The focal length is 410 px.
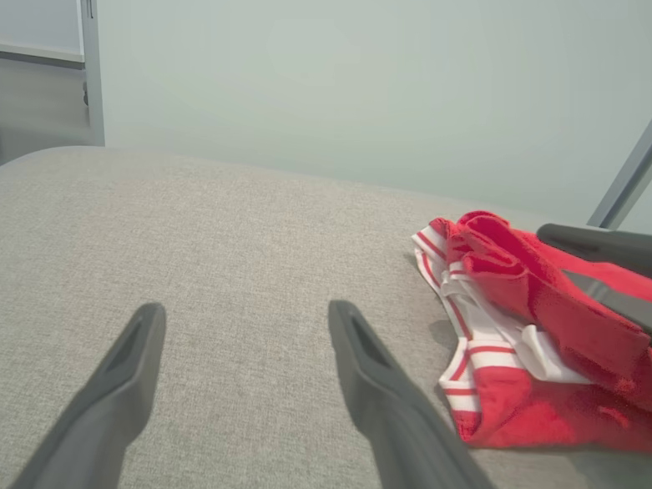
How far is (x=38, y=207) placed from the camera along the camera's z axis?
12.24 inches

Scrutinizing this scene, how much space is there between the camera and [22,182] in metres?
0.347

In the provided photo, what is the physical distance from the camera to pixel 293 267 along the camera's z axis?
0.303 m

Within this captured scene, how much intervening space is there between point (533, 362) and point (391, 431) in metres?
0.179

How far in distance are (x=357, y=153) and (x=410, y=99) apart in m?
0.119

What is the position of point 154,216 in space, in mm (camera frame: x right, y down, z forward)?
(-142, -24, 328)

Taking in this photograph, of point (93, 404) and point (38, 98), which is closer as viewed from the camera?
point (93, 404)

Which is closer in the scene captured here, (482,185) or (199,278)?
(199,278)

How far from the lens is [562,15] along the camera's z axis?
2.299ft

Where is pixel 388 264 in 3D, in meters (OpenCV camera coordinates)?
(0.048, 0.017, 0.335)

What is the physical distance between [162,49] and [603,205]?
0.845 metres

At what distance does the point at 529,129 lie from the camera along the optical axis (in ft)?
2.557

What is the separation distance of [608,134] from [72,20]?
8.573ft

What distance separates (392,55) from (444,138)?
0.554 feet

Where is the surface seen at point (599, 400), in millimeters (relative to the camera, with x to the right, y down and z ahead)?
(140, 81, 225)

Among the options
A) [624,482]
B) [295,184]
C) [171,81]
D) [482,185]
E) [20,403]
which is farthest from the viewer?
[482,185]

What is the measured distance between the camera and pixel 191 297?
252 millimetres

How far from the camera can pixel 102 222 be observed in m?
0.306

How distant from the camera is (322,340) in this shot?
24.6cm

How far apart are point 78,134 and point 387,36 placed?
4.908ft

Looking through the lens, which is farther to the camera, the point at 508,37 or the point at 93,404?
the point at 508,37

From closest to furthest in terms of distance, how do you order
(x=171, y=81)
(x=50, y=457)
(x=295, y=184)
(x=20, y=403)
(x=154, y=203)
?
(x=50, y=457) < (x=20, y=403) < (x=154, y=203) < (x=295, y=184) < (x=171, y=81)

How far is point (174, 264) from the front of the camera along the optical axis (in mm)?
277
